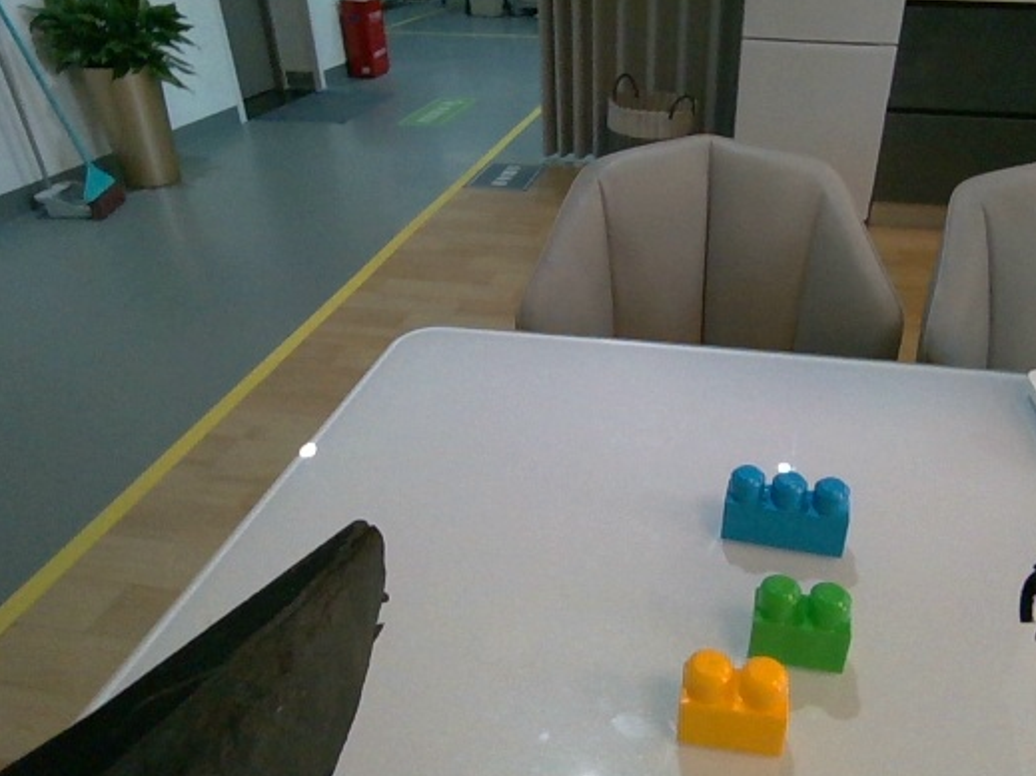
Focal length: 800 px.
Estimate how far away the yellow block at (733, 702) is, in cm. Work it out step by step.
Physical size ≈ 6.1 cm
Edges: (682, 695), (789, 710)
Size in the image = √((789 − 682)² + (710 − 695)²) = 108 px
Depth = focal length × physical size / size in the image = 800 × 6.1 / 108 = 45.2 cm
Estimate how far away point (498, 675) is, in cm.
52.2
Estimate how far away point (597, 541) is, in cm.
63.5
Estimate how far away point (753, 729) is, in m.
0.457
